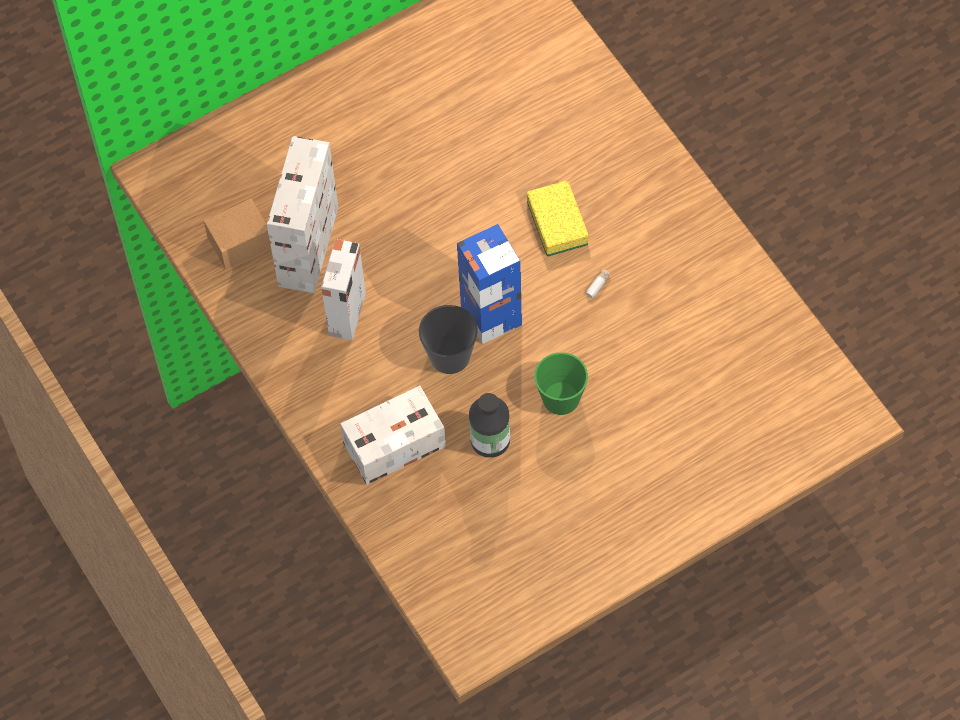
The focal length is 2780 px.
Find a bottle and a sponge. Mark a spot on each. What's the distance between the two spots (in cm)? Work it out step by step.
Bottle: pixel (489, 426), depth ≈ 406.1 cm
Sponge: pixel (557, 218), depth ≈ 429.0 cm
Gap across the image ≈ 33.3 cm
Depth gap = 429.0 - 406.1 = 22.9 cm
Total distance = √(gap across the image² + depth gap²) = √(33.3² + 22.9²) = 40.4 cm
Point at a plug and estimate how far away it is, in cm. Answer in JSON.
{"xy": [597, 283], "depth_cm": 425.8}
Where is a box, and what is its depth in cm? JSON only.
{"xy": [490, 282], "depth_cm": 407.2}
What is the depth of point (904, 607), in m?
4.96
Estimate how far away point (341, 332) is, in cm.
422.4
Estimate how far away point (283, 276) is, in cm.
425.0
